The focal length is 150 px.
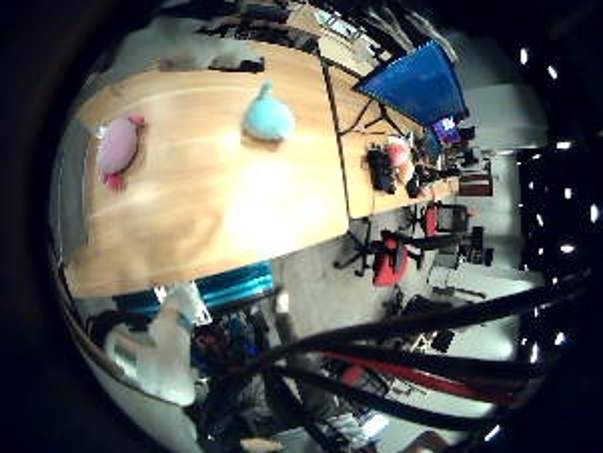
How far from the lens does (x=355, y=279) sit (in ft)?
5.264

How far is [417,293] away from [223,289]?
401.8cm

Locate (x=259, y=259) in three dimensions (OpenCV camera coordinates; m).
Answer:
(-0.110, 0.087, 0.384)

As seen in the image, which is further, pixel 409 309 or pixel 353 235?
pixel 409 309

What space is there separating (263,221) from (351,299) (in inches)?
65.13

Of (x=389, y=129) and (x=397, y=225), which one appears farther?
(x=397, y=225)

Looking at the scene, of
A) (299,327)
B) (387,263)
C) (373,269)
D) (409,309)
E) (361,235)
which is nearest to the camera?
(387,263)

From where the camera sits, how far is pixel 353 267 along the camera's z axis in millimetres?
1565

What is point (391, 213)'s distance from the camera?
188.0 cm

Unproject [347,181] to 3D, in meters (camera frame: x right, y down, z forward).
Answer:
(0.182, -0.177, 0.556)

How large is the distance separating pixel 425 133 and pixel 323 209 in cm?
113.3

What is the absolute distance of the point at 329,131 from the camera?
1.453 feet

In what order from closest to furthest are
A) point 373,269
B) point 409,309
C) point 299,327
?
point 373,269 → point 299,327 → point 409,309

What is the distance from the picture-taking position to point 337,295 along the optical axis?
1498 mm

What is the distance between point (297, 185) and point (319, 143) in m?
0.165

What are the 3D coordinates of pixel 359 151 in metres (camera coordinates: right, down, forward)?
(0.253, -0.330, 0.574)

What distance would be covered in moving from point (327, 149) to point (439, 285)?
14.681 feet

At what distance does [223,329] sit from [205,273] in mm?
351

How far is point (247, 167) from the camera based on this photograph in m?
0.346

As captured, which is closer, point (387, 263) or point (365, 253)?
point (387, 263)

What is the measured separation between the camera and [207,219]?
0.319 metres

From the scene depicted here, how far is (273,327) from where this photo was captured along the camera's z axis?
3.535ft

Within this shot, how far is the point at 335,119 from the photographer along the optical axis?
52.3cm
